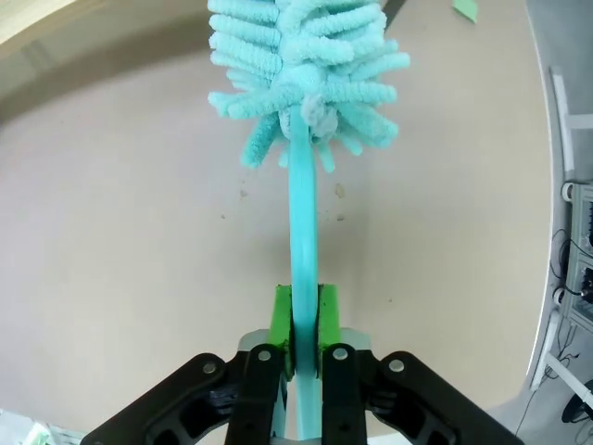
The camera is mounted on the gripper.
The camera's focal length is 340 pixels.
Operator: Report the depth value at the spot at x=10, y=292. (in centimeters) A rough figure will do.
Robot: Somewhere near 30 centimeters.
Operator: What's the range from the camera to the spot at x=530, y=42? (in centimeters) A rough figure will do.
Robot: 23 centimeters or so.
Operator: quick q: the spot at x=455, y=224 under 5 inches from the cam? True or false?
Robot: False
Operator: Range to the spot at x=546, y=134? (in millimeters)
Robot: It's about 251 millimeters away.
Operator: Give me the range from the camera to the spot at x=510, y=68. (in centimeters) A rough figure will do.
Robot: Estimated at 24 centimeters.
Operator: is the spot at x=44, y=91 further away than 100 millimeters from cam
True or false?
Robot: True
